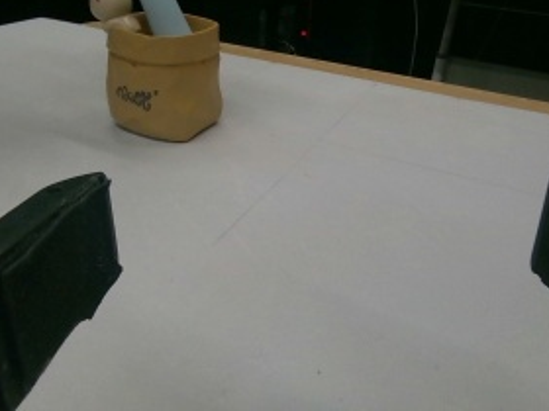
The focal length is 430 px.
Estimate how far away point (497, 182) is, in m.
0.27
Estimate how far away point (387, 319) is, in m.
0.18
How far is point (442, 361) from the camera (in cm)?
16.3
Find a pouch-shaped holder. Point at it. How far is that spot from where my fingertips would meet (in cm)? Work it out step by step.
Where the fingertips would meet: pixel (321, 200), depth: about 11.2 cm
Pouch-shaped holder: pixel (161, 69), depth: about 27.9 cm
Forward = object depth - fingertip depth = 27.9 - 11.2 = 16.7 cm
Right of the fingertips: about -9.1 cm
Down from the fingertips: about -7.6 cm
Distance = sqrt(forward^2 + right^2 + down^2) = sqrt(16.7^2 + (-9.1)^2 + (-7.6)^2) = 20.5 cm
